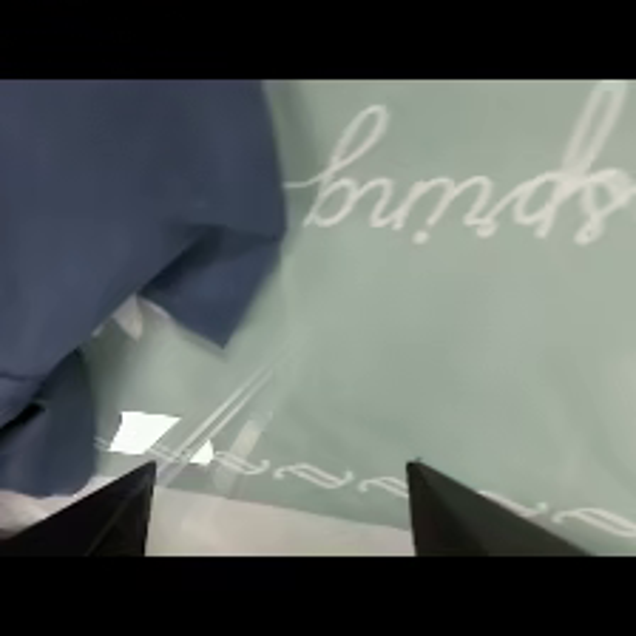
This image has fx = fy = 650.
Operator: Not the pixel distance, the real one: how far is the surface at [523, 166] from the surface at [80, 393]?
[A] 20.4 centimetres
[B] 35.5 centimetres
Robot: A
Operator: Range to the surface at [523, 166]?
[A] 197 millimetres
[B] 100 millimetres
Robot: A
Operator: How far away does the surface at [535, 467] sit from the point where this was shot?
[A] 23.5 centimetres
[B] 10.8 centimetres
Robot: A
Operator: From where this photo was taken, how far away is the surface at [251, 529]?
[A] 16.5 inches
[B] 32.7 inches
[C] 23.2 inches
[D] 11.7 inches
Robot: D
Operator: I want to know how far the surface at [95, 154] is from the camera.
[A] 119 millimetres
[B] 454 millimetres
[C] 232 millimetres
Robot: C
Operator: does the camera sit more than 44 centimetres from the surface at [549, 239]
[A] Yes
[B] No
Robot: B
